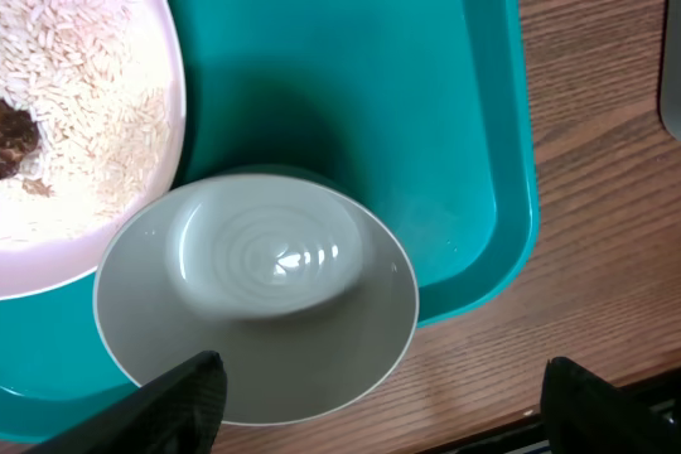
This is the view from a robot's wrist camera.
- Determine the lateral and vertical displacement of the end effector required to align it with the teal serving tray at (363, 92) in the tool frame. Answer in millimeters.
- left: 9 millimeters / up: 48 millimeters
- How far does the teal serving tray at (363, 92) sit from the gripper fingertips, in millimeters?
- approx. 118 millimeters
